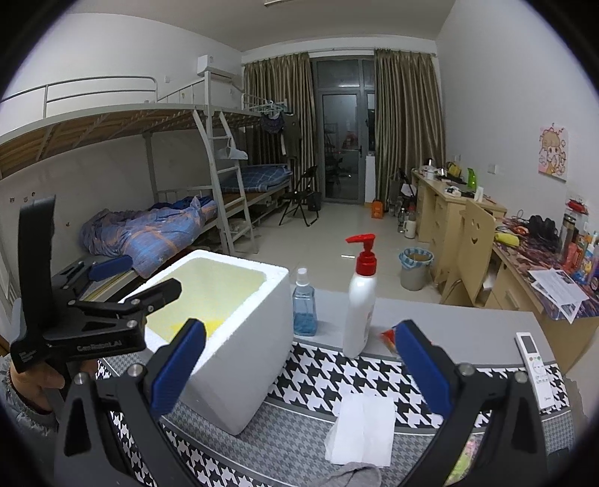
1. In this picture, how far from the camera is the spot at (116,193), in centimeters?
172.2 cm
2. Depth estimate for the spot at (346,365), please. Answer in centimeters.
32.8 cm
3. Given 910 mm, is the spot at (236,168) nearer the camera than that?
no
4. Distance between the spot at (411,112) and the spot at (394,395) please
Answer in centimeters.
376.6 cm
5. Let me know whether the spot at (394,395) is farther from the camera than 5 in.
yes
